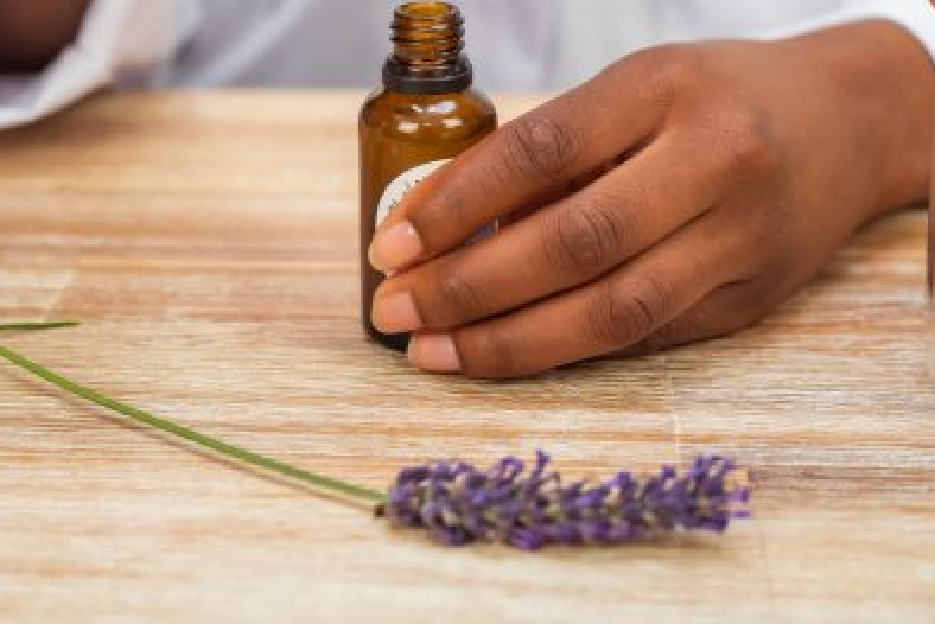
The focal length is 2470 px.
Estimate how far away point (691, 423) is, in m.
0.53
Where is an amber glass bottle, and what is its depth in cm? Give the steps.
Pixel: (414, 122)
Opposite edges: (364, 330), (447, 3)
Size in the image = √((447 − 364)² + (330 − 3)²) = 337 px
Physical size ≈ 7.6 cm
Depth = focal length × physical size / size in the image = 2470 × 7.6 / 337 = 55.7 cm
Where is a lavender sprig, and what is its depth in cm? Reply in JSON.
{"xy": [440, 482], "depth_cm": 49.0}
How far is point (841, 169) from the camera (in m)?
0.59
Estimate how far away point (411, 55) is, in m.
0.55
